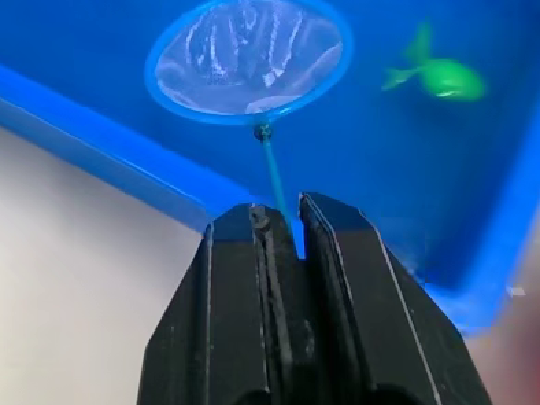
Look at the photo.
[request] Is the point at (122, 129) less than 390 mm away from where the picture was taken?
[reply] Yep
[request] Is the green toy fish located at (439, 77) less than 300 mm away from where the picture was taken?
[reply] Yep
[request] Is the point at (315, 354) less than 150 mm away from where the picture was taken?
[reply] Yep
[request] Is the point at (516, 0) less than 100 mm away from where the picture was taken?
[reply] Nope
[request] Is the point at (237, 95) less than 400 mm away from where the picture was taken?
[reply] Yep
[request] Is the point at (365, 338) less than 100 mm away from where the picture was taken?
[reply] Yep
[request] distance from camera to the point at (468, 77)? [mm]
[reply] 210
